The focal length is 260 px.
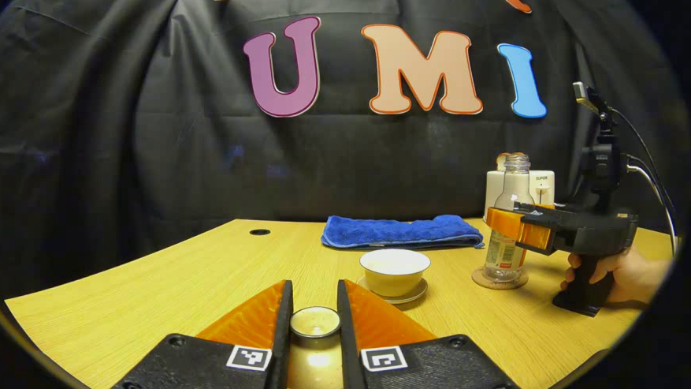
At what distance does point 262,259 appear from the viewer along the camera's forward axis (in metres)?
0.416

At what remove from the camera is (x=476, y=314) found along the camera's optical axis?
0.231m

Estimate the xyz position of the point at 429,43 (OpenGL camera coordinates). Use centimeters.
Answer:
(26.1, 48.5, -57.8)

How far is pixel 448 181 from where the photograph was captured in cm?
66.5

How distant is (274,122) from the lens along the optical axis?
659mm

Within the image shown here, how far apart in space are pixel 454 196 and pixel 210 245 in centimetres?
63.5

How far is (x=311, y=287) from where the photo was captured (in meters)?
0.323

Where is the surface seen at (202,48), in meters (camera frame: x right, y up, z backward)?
(-0.448, 0.524, -0.578)

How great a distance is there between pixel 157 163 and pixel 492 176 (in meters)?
0.920

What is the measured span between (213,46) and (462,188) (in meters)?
0.915

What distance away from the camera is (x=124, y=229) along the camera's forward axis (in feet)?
1.605

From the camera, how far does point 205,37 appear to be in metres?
0.576

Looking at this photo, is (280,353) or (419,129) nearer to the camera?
(280,353)

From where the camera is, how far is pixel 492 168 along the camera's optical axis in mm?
643

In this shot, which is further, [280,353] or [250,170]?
[250,170]

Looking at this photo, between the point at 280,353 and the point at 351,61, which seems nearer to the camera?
the point at 280,353

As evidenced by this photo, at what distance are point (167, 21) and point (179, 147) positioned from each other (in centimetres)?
52.2

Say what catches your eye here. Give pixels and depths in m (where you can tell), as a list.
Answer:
- small round teacup lid [315,323]: 0.109 m
- open white teacup [395,269]: 0.279 m
- wooden table [152,302]: 0.211 m
- folded blue cloth [398,231]: 0.482 m
- round coaster [488,282]: 0.295 m
- clear water bottle [503,256]
